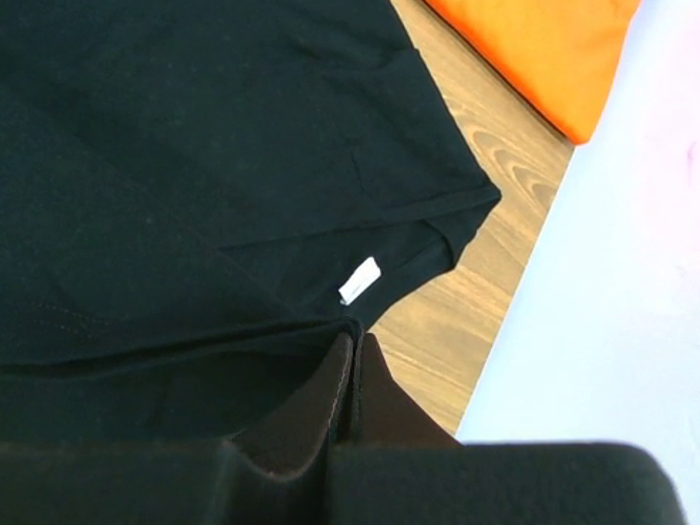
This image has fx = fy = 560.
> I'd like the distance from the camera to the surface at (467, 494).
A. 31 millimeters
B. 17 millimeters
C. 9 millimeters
A
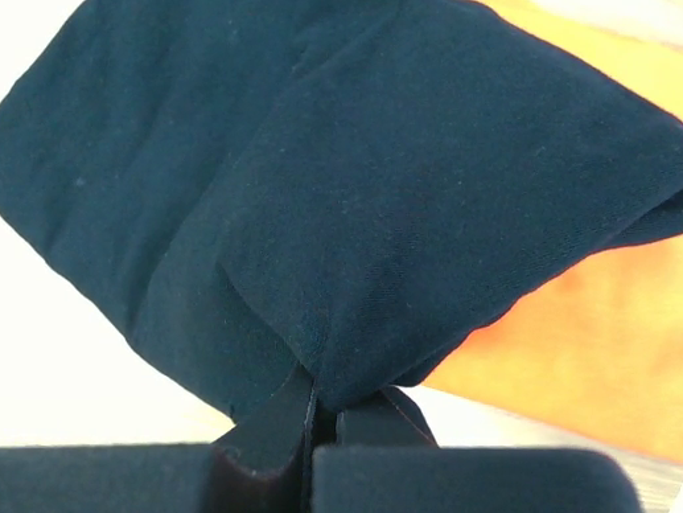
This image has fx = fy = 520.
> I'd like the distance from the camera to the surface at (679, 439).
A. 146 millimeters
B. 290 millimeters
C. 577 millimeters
B
